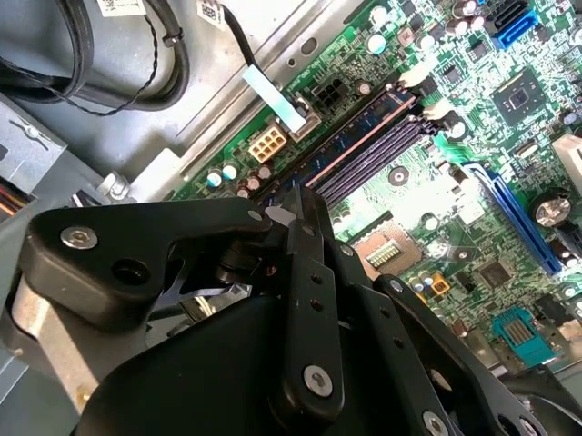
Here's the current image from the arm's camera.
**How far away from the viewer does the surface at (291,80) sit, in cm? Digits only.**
18.2

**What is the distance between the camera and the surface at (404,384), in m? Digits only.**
0.069

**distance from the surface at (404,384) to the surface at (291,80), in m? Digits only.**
0.154

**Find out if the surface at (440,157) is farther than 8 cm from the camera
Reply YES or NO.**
YES.

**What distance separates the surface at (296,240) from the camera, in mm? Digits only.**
111

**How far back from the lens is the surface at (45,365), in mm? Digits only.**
70

